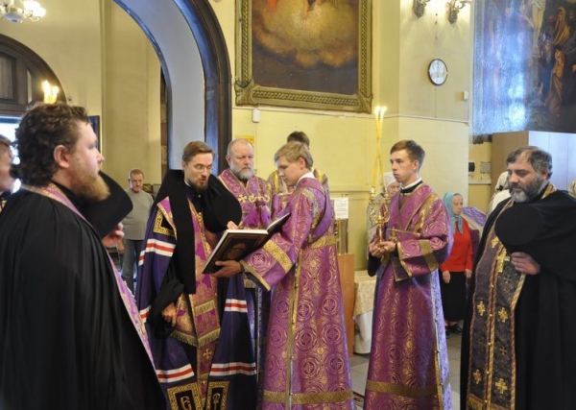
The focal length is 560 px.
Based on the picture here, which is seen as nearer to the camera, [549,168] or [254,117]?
[549,168]

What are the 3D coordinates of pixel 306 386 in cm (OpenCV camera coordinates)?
(11, 104, 319)

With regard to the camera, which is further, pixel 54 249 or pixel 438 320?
pixel 438 320

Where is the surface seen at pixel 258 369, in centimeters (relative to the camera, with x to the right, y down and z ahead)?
(-20, 115, 389)

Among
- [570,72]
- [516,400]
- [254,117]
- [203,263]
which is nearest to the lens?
[516,400]

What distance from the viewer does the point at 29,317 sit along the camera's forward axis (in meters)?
1.63

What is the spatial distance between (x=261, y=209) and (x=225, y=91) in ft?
7.39

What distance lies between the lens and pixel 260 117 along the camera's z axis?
6.59 m

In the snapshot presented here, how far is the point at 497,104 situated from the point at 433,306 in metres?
6.97

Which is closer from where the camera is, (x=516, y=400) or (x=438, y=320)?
(x=516, y=400)

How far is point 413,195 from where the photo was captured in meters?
3.57

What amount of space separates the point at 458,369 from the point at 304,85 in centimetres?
372

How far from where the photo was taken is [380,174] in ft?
24.3

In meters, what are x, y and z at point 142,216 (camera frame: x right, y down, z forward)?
(-2.20, 0.17, 8.45)

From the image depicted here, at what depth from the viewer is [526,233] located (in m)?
2.59

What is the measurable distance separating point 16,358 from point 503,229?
6.97 feet

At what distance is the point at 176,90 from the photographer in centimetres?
715

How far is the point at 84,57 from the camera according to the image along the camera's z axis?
11.9 m

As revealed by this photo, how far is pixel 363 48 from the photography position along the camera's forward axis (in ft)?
24.1

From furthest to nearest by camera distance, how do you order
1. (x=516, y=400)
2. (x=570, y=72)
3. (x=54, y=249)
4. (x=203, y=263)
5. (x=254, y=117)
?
(x=570, y=72)
(x=254, y=117)
(x=203, y=263)
(x=516, y=400)
(x=54, y=249)

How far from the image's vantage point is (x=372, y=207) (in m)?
6.11

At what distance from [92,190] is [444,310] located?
5.23 m

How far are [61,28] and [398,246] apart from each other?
420 inches
